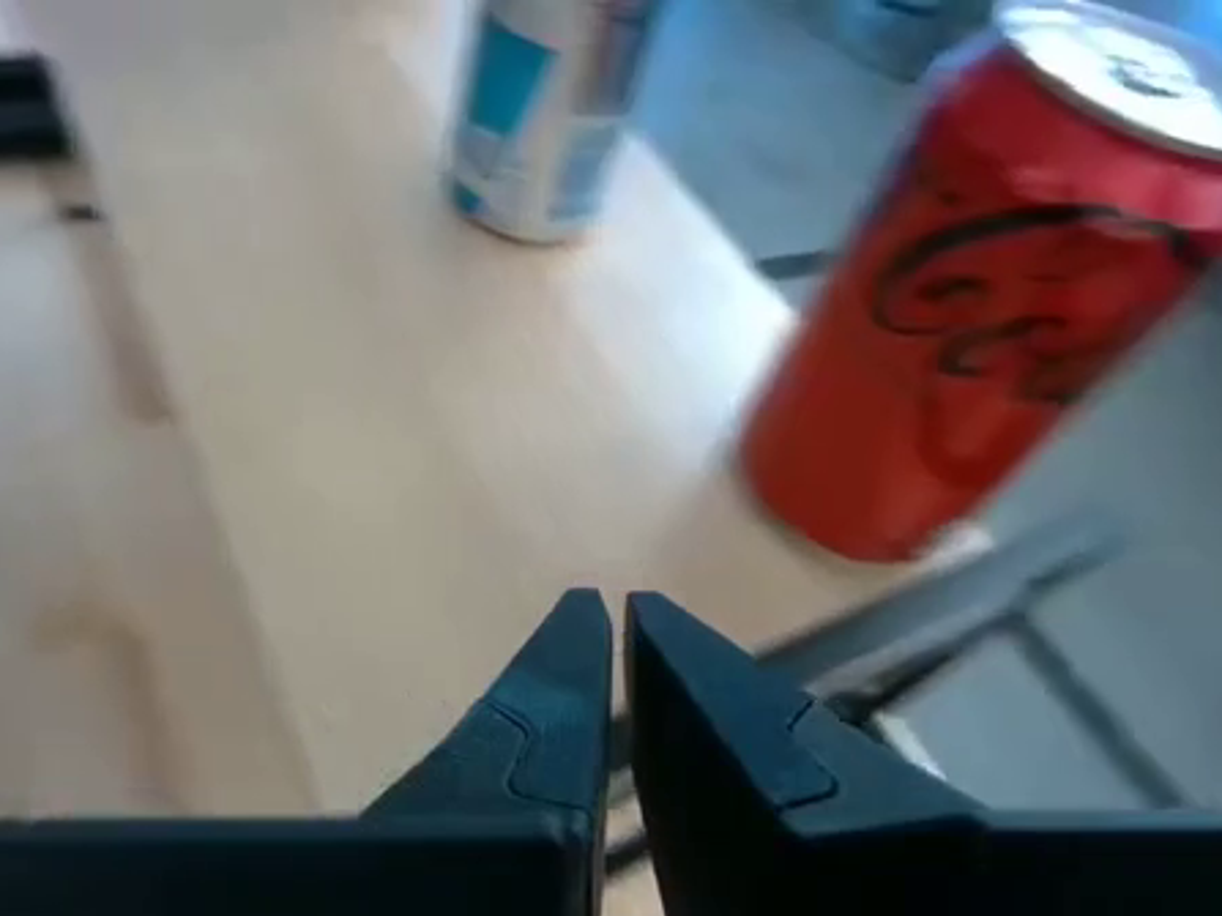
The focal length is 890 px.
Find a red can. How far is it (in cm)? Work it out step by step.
Location: (993, 285)
Edges: (874, 202), (1115, 363)
Size in pixels = sqrt((1115 - 874)^2 + (363 - 202)^2) = 290 px
Physical size ≈ 5.7 cm
Distance from the camera = focal length * physical size / size in pixels = 890 * 5.7 / 290 = 17.5 cm
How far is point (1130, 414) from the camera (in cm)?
198.2
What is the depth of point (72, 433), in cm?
37.8
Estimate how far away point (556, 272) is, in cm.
28.6
